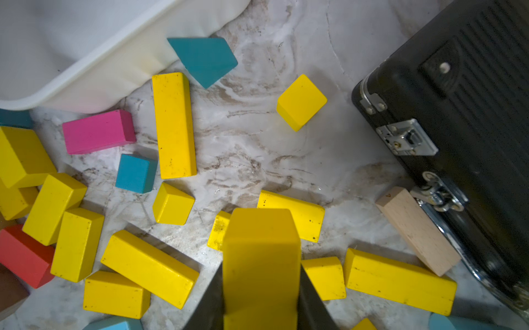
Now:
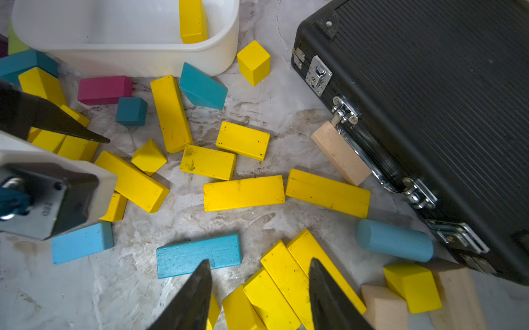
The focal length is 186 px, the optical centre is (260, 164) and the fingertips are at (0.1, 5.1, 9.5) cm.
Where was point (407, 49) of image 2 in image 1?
out of view
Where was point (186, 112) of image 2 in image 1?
[208, 172]
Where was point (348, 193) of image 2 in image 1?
[428, 286]
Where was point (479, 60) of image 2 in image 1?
out of view
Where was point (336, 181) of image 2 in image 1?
[411, 269]
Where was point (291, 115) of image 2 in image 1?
[349, 172]
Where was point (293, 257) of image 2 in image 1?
out of view
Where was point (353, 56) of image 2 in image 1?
[481, 126]
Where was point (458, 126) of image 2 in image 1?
out of view
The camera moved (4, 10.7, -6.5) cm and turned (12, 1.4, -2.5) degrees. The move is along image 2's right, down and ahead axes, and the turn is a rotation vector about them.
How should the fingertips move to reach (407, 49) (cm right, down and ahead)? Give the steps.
Same point in image 1: out of view, so can't triangulate
Depth: about 18.2 cm
Right of the camera: about 14.5 cm
Down from the camera: about -10.5 cm
From the fingertips = (right, down, depth) - fingertips = (14.5, -10.5, 18.2) - (0.1, 5.1, 9.5) = (14.4, -15.6, 8.7) cm
If I closed now, would that point be between the fingertips? no
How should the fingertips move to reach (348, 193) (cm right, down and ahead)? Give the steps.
Same point in image 1: (428, 286)
Lens distortion: small
With the camera's turn undone = (428, 286) rotated by (-12, -1.4, 2.5) degrees = (443, 357)
Disparity in y = 357 - 193 = 164 px
Pixels from centre = 357 - 164 = 193 px
Depth = (focal length * move down - pixels from centre * move ahead) / disparity = (186 * 10.7 - 193 * (-6.5)) / 164 = (1990.2 - (-1254.5)) / 164 = 3244.7 / 164 = 19.8 cm
Right of the camera: about 9.4 cm
Down from the camera: about 2.9 cm
From the fingertips = (right, down, depth) - fingertips = (9.4, 2.9, 19.8) - (0.1, 5.1, 9.5) = (9.3, -2.2, 10.3) cm
If I closed now, would that point be between the fingertips? no
